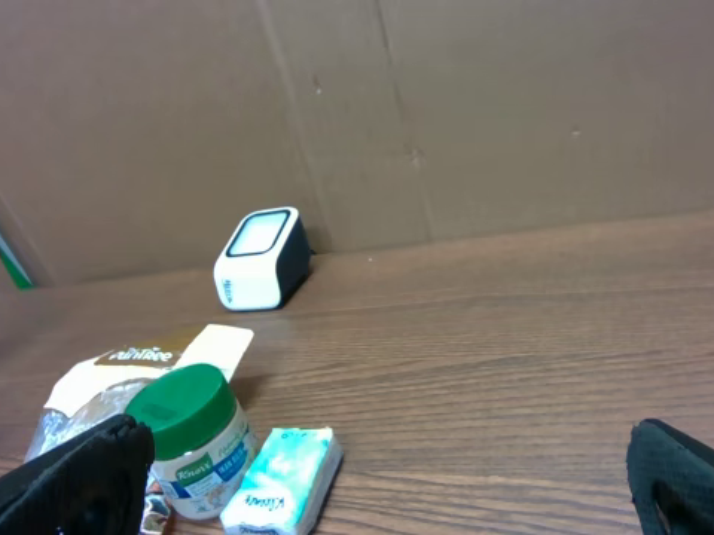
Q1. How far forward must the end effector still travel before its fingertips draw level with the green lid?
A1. 16.7 centimeters

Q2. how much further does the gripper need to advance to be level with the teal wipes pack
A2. 12.9 centimeters

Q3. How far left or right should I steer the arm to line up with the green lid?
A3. Left: 13.5 centimeters

